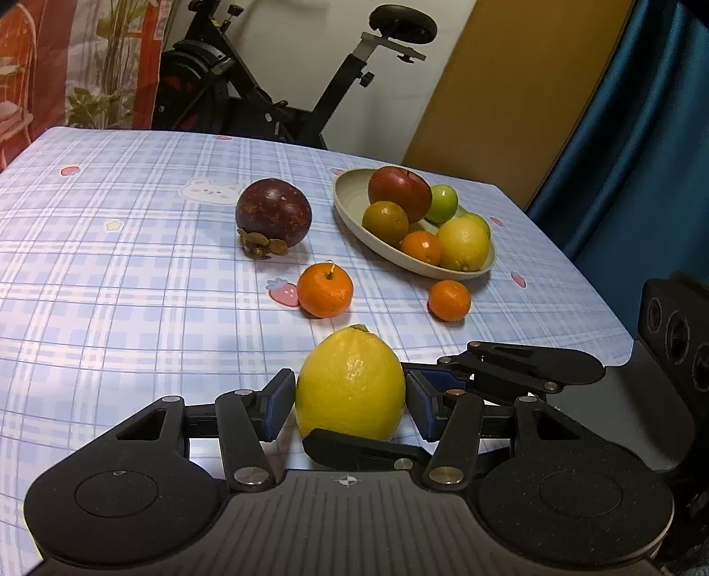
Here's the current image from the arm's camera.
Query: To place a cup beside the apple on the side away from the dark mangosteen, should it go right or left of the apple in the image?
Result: right
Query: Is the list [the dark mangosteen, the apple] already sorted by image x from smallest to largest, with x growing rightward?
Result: yes
